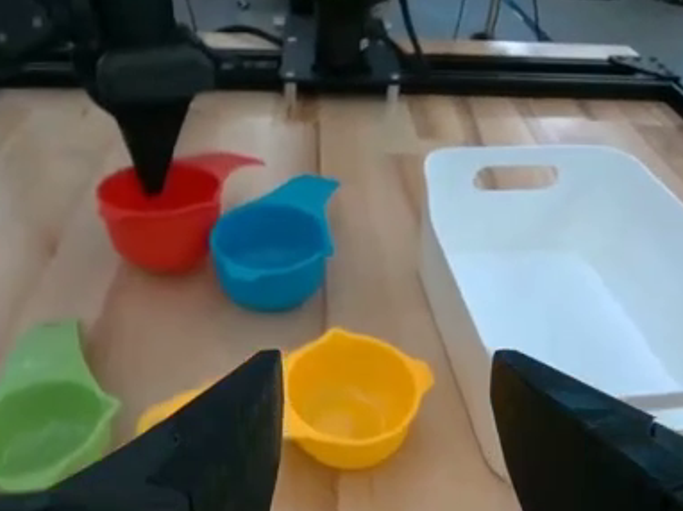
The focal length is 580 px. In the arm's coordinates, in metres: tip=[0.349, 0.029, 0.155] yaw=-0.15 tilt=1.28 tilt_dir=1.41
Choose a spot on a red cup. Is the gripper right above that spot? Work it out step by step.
Red cup: pixel (160, 215)
Spot straight below the gripper: below the picture
Offset right in the picture ≈ -0.118 m
Offset up in the picture ≈ 0.227 m
Picture right, in the arm's axes = (cos(yaw), sin(yaw)) = (cos(-0.15), sin(-0.15)) = (0.989, -0.149)
Picture up, in the arm's axes = (-sin(yaw), cos(yaw)) = (0.149, 0.989)
Move = offset right × picture right + offset up × picture up = -0.118 × (0.989, -0.149) + 0.227 × (0.149, 0.989) = (-0.083, 0.242) m
Goal = tip + move = (0.349, 0.029) + (-0.083, 0.242) = (0.266, 0.271) m
Distance to move = √((-0.083)² + 0.242²) = 0.256 m
Lined up (within 0.02 m)? 0.256 ≥ 0.02, so no
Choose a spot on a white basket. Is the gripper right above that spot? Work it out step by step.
White basket: pixel (614, 286)
Spot straight below the gripper: below the picture
Offset right in the picture ≈ 0.180 m
Offset up in the picture ≈ 0.229 m
Picture right, in the arm's axes = (cos(yaw), sin(yaw)) = (cos(-0.15), sin(-0.15)) = (0.989, -0.149)
Picture up, in the arm's axes = (-sin(yaw), cos(yaw)) = (0.149, 0.989)
Move = offset right × picture right + offset up × picture up = 0.180 × (0.989, -0.149) + 0.229 × (0.149, 0.989) = (0.212, 0.200) m
Goal = tip + move = (0.349, 0.029) + (0.212, 0.200) = (0.561, 0.229) m
Distance to move = √(0.212² + 0.200²) = 0.291 m
Lined up (within 0.02 m)? 0.291 ≥ 0.02, so no
